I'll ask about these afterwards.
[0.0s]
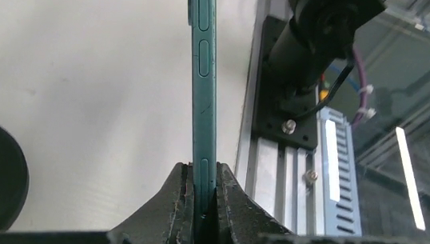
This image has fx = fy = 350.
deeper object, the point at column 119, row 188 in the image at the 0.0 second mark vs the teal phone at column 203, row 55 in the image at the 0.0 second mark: the point at column 119, row 188 in the image at the 0.0 second mark
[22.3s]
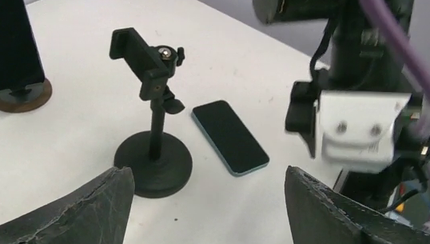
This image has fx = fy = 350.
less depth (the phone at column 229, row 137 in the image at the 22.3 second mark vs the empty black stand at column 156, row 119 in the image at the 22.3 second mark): the empty black stand
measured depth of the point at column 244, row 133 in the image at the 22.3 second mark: 573 millimetres
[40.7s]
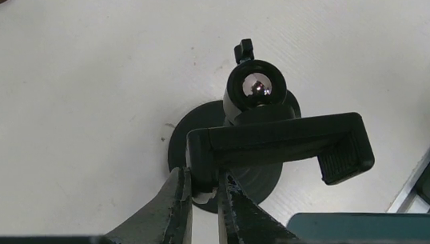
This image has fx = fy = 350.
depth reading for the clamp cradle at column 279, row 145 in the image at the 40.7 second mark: 140 millimetres
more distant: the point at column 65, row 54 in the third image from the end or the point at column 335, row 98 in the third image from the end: the point at column 335, row 98 in the third image from the end
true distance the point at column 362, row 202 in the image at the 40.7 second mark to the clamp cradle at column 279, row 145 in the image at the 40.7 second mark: 279 millimetres
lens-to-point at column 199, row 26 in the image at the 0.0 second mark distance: 114 millimetres
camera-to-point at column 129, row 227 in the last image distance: 83 millimetres
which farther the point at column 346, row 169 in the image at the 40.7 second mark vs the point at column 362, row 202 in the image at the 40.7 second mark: the point at column 362, row 202 in the image at the 40.7 second mark
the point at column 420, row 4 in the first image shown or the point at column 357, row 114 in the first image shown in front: the point at column 357, row 114 in the first image shown
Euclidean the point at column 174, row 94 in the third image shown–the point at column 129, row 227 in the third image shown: 281 millimetres
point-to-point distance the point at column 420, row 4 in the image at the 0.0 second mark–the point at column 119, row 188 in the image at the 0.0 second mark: 642 millimetres
